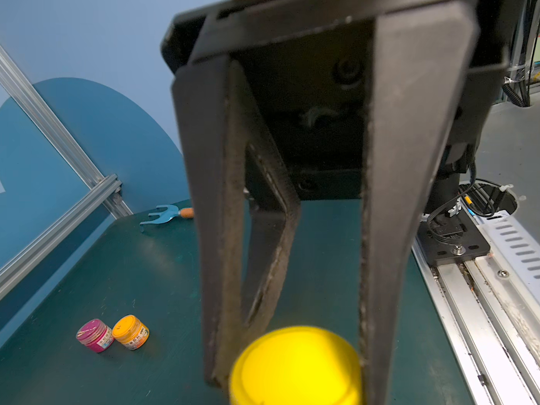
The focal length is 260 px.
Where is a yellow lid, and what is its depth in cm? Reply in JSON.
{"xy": [292, 370], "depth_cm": 6.9}
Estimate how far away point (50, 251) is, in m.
0.51
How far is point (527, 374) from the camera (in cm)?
22.0
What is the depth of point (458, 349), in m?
0.25
